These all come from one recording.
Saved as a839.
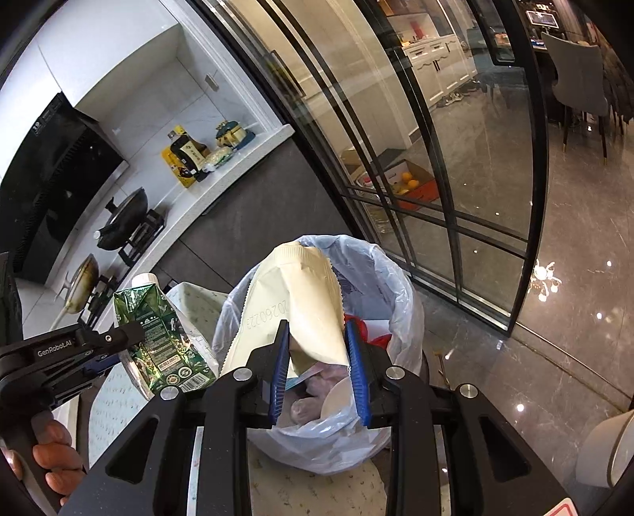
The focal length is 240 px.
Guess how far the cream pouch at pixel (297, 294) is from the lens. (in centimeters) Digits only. 11.6
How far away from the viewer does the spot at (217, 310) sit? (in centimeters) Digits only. 54.0
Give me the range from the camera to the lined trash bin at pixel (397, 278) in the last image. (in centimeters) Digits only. 22.3
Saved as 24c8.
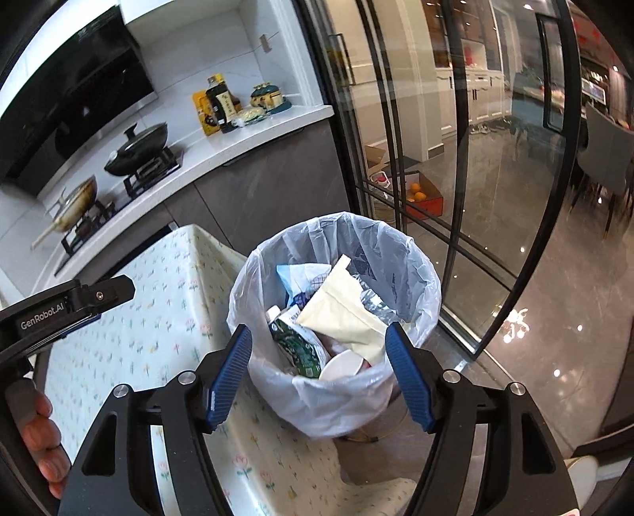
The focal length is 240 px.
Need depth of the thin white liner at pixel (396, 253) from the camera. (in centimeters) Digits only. 32.8
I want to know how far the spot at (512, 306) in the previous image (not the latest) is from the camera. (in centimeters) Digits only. 61.6
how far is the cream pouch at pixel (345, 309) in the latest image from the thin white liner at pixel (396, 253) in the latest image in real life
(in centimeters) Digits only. 10.5
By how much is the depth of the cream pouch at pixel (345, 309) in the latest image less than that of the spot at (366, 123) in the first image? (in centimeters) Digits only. 25.4
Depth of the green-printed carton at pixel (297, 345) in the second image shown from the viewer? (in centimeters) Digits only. 35.7
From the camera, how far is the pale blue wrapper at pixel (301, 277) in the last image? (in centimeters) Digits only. 37.8
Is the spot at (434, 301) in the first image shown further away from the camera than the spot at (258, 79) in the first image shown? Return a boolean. True
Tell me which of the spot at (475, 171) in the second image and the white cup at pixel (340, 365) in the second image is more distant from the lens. spot at (475, 171) in the second image
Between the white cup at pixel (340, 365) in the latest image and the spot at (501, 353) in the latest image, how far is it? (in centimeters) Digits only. 87.1
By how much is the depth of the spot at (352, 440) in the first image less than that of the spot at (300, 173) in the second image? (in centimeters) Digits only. 65.1
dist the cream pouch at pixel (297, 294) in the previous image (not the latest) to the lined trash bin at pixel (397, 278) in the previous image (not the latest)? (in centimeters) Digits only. 13.5
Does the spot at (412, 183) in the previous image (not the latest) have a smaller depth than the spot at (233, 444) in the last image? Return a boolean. False
